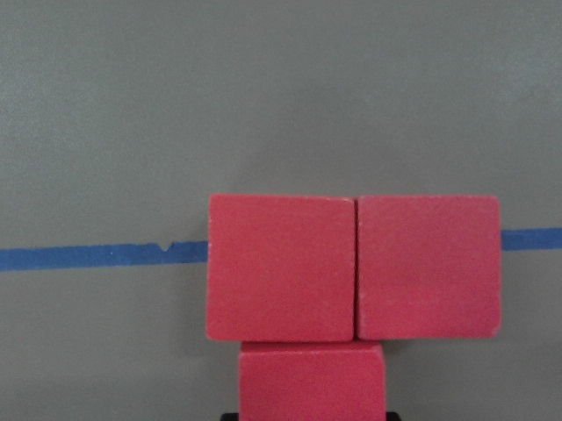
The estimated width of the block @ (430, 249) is 50 mm.
